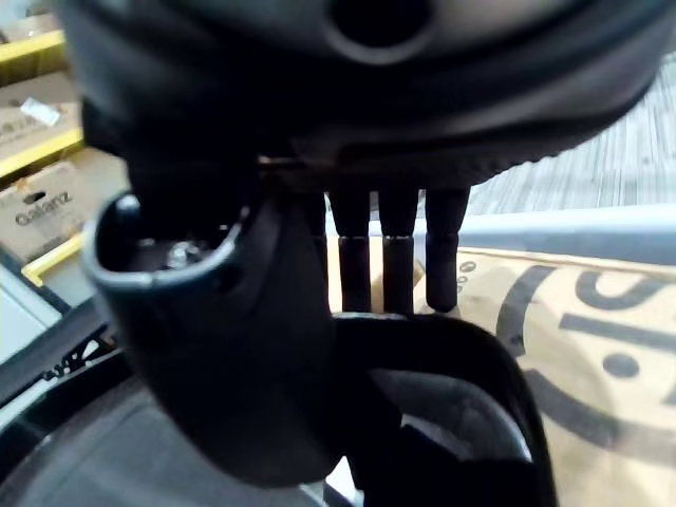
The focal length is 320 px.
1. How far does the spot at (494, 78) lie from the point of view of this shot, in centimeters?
4.8cm.
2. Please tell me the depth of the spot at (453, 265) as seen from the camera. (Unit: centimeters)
13.8cm.
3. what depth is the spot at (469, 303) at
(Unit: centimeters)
15.6cm.
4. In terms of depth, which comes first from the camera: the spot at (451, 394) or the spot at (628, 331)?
The spot at (451, 394).
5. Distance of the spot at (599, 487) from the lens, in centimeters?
9.9cm.
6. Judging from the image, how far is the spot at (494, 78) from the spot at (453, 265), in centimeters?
9.7cm.
